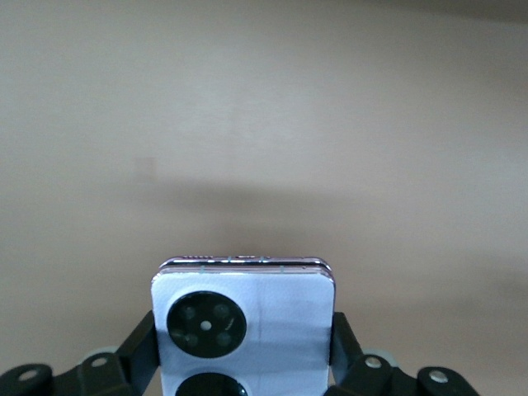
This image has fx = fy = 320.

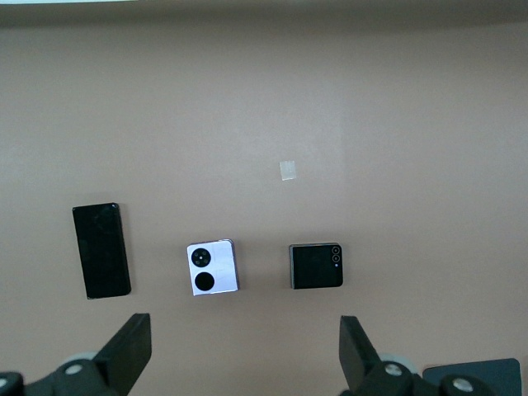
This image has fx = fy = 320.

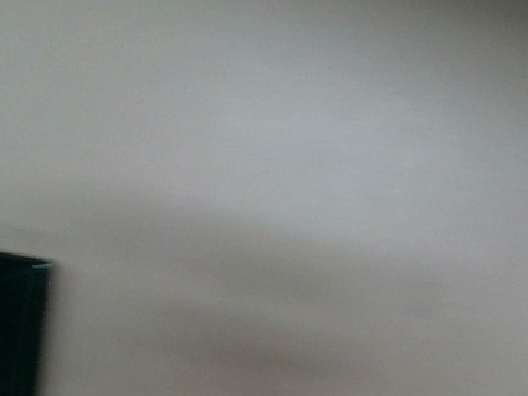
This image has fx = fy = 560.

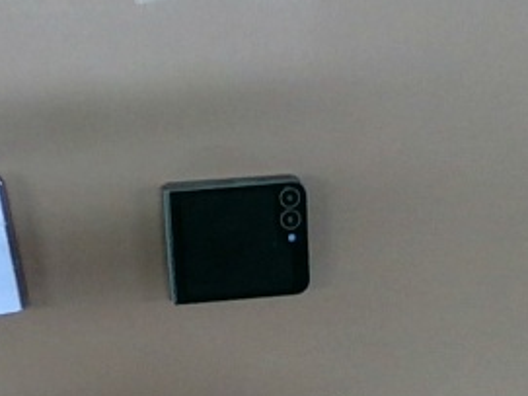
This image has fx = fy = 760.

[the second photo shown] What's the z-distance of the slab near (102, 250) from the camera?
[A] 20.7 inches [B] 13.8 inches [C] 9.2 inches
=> [A]
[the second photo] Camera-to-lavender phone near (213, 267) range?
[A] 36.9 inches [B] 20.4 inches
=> [B]
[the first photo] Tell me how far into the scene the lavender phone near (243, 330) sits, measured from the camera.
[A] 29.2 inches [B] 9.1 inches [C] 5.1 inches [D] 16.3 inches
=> [C]
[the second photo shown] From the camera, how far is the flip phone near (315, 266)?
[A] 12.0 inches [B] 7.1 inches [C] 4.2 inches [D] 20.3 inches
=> [D]
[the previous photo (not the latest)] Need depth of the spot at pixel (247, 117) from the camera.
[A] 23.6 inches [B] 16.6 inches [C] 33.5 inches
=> [B]
